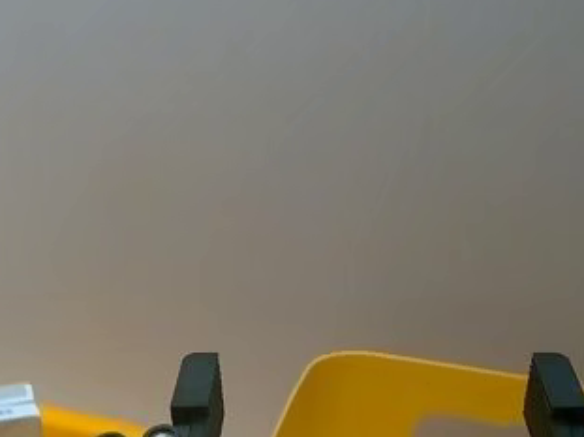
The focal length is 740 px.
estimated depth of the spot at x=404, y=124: 40 centimeters
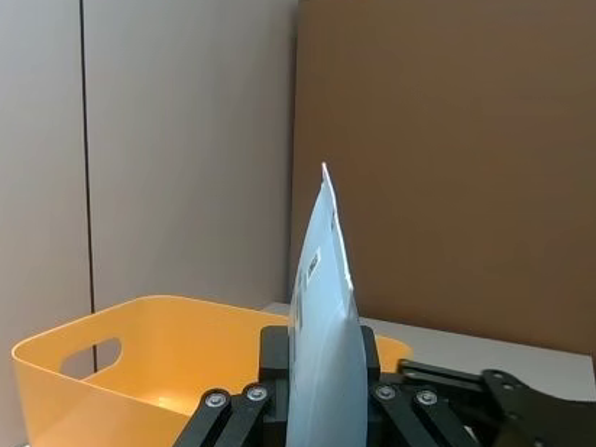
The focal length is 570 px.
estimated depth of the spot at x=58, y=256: 55 centimeters
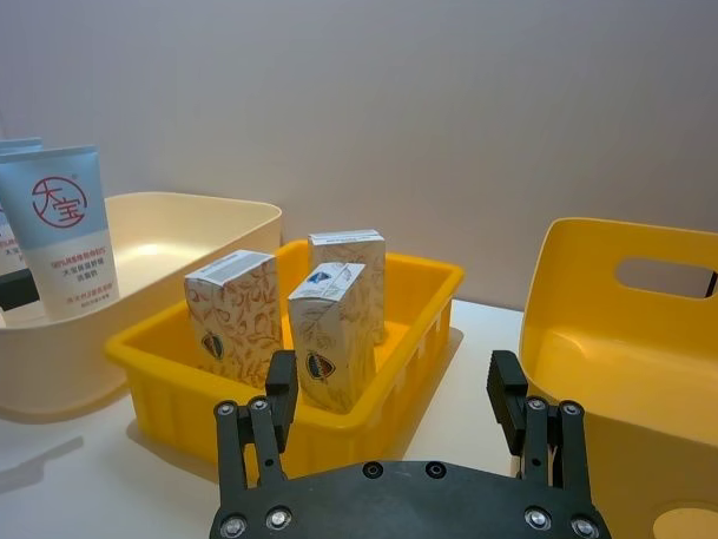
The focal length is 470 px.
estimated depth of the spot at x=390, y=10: 45 centimeters
